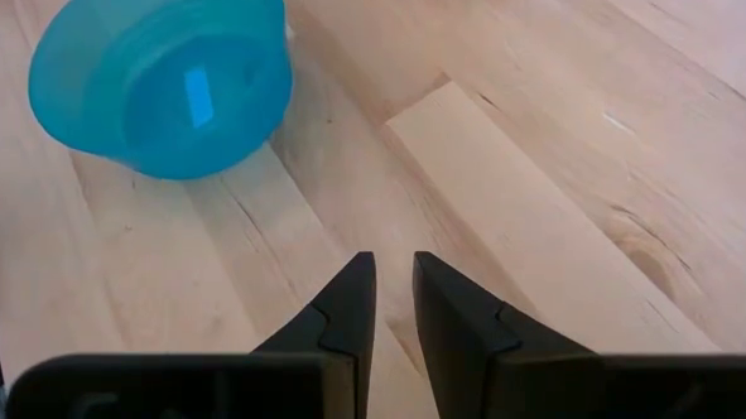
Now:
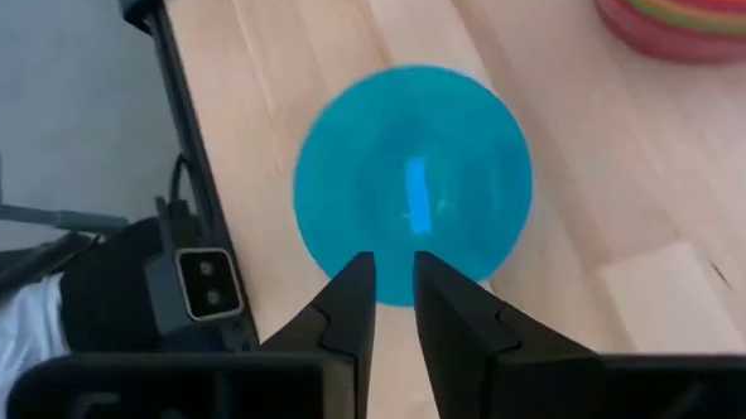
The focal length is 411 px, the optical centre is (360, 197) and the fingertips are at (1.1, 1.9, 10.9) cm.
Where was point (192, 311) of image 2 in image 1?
out of view
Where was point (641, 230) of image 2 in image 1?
[414, 81]
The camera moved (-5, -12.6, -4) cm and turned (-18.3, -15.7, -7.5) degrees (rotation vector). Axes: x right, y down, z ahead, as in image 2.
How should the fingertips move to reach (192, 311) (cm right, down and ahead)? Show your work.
In image 1: out of view, so can't triangulate
Estimated depth ≈ 23.2 cm
Right of the camera = (x - centre x) · depth / focal length = (192 - 360) · 23.2 / 411 = -9.5 cm
Down from the camera = (y - centre y) · depth / focal length = (311 - 197) · 23.2 / 411 = 6.4 cm
From the fingertips = (right, down, depth) - fingertips = (-9.5, 6.4, 23.2) - (1.1, 1.9, 10.9) = (-10.6, 4.5, 12.3) cm
Would the fingertips close on that exact spot? no
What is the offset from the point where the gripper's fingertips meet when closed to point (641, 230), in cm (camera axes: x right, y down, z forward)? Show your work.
In image 1: (414, 81)
Lens distortion: small
Corrected for the turn = (414, 81) rotated by (18.3, 15.7, 7.5) degrees = (587, -82)
Disparity in y = -82 - 230 = -312 px
Pixels from centre = -82 - 197 = -279 px
Depth = (focal length · move down - pixels from centre · move ahead) / disparity = (411 · (-12.6) - (-279) · (-4)) / (-312) = (-5178.6 - 1116) / (-312) = -6294.6 / (-312) = 20.2 cm
Right of the camera ≈ 14.0 cm
Down from the camera ≈ 1.7 cm
From the fingertips = (right, down, depth) - fingertips = (14.0, 1.7, 20.2) - (1.1, 1.9, 10.9) = (12.9, -0.2, 9.3) cm
Would the fingertips close on that exact spot? no
